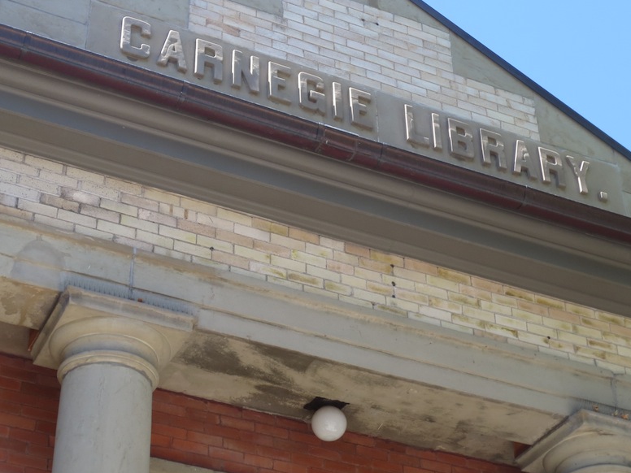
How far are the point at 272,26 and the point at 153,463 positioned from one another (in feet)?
11.9

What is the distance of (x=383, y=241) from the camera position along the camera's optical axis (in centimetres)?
1030

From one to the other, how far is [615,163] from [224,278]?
4.21m

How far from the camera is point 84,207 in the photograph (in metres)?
9.37

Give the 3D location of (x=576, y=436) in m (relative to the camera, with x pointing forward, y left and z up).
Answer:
(10.24, -1.91, -1.46)

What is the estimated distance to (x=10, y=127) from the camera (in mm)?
9313

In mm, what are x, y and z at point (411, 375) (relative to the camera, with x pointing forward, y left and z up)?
(9827, -677, -980)

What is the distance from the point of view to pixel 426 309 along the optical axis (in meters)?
10.2

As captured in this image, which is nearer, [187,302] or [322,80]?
[187,302]

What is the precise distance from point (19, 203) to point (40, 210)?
147mm

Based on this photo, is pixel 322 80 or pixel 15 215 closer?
pixel 15 215

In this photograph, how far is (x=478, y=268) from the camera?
10.6m

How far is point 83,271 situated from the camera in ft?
29.8

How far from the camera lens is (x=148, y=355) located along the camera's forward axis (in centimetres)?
900

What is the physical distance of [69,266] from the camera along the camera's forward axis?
9.04 metres

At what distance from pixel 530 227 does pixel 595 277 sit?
687 mm

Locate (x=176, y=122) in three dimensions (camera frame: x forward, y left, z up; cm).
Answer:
(958, 97, 79)

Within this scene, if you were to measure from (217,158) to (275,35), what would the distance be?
5.52ft

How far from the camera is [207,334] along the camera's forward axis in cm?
934

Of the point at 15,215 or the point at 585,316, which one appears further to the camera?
the point at 585,316

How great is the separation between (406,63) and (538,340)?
8.76 feet
